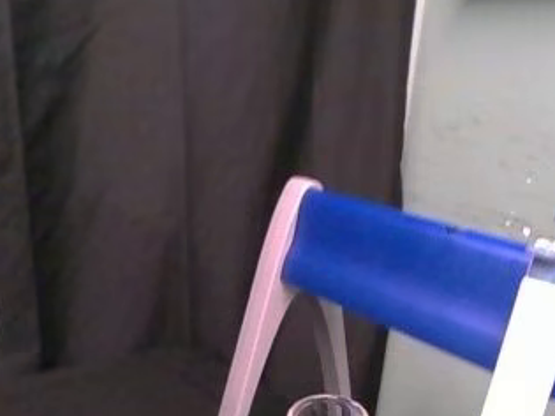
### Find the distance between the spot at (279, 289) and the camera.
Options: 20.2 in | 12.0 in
20.2 in

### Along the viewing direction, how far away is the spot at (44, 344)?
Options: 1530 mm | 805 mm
805 mm

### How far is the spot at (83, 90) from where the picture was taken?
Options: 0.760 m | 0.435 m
0.760 m

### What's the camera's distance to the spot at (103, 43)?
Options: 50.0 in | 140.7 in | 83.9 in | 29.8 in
29.8 in

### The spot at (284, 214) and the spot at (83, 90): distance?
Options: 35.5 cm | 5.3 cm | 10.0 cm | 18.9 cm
35.5 cm

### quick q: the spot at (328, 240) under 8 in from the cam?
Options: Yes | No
No

